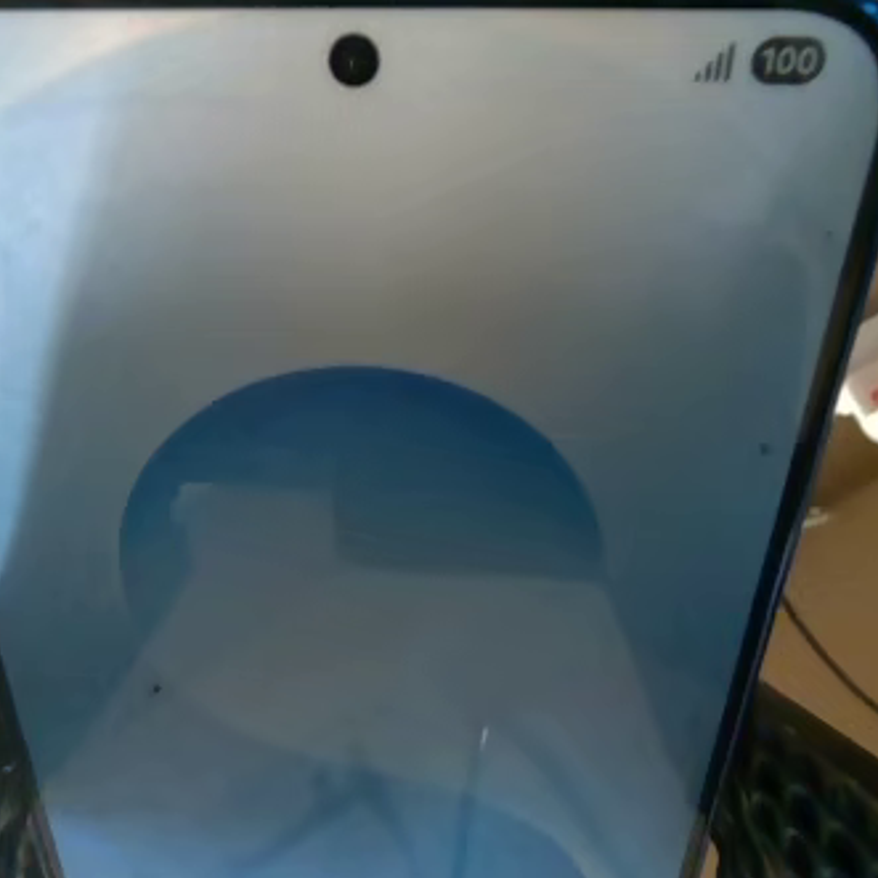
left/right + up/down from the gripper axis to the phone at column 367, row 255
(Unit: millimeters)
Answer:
0 millimetres left, 54 millimetres up
